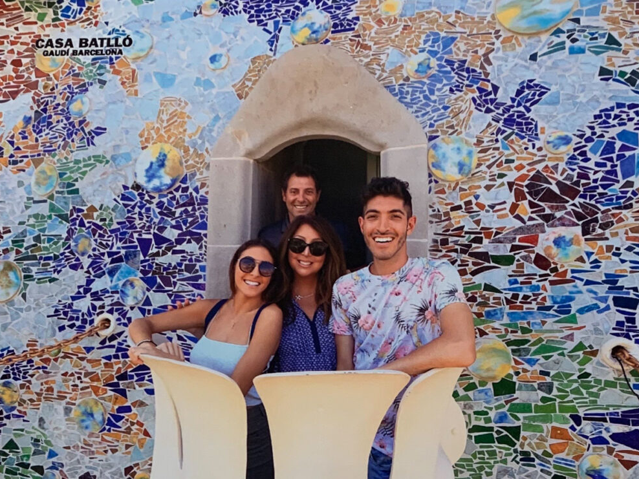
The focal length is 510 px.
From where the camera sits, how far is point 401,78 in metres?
2.82

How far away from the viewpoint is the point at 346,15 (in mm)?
2915

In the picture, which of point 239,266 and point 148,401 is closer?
point 239,266

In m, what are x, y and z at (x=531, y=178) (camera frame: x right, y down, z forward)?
(1.09, -0.31, 2.63)

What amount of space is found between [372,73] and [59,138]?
78.3 inches

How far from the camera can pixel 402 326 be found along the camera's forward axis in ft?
5.85

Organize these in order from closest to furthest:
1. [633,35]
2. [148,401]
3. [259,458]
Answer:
[259,458] < [633,35] < [148,401]

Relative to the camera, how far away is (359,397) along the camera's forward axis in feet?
4.40

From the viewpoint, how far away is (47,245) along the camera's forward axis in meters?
3.19

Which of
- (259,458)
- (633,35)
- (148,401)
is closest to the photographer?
(259,458)

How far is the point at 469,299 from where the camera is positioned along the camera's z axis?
8.66ft

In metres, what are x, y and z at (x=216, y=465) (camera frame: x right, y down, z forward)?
(-0.30, 0.65, 1.48)

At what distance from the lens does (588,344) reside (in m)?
2.51

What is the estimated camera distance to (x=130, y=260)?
10.1 ft

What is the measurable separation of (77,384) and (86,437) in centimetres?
32

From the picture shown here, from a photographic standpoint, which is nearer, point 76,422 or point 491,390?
point 491,390

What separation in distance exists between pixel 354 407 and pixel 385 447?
0.53 m

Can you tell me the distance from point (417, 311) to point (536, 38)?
1770 mm

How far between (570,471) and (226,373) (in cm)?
180

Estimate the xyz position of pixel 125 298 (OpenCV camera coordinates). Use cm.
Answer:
(-116, 35, 308)

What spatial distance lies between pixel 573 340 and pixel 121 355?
98.7 inches

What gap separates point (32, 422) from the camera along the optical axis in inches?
124
